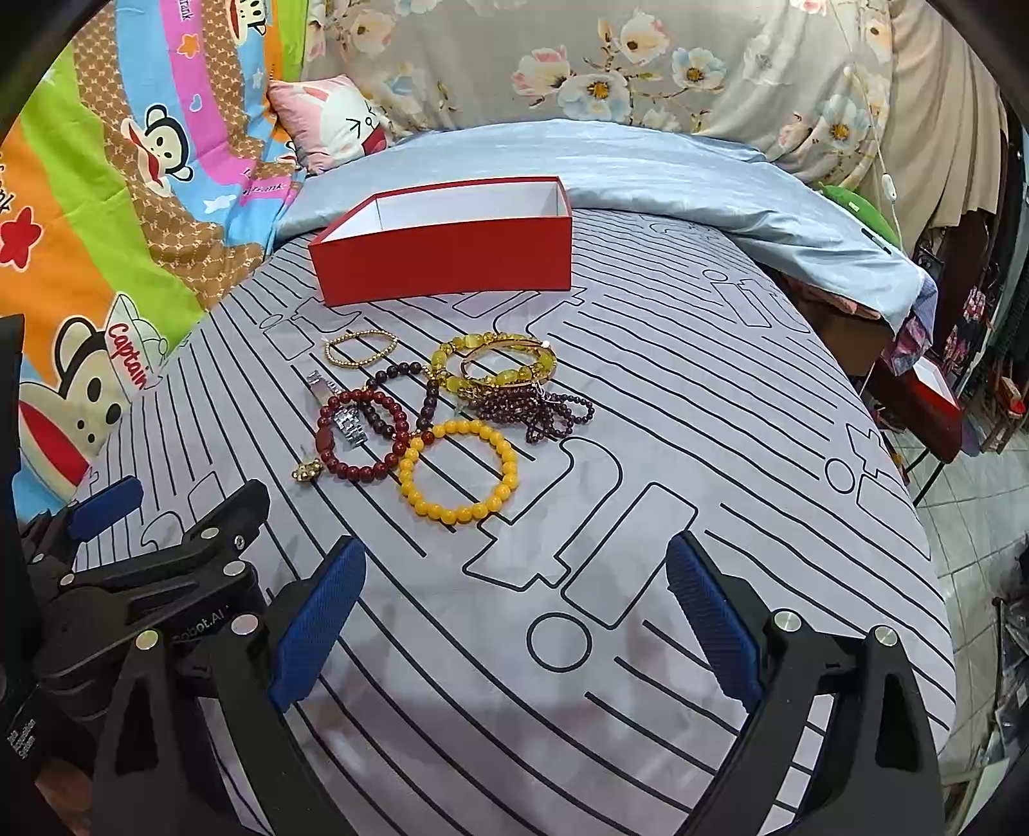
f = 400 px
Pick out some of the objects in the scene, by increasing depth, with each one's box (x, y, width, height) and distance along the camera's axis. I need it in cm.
- yellow bead bracelet: [398, 419, 120, 106]; 19.1 cm
- red bead bracelet: [314, 388, 96, 95]; 21.3 cm
- dark brown bead bracelet: [359, 362, 80, 83]; 22.2 cm
- silver wristwatch: [305, 370, 63, 77]; 22.7 cm
- gold bangle: [426, 332, 130, 66]; 24.8 cm
- red box: [309, 176, 263, 131]; 28.2 cm
- light blue blanket: [277, 120, 659, 212]; 43.3 cm

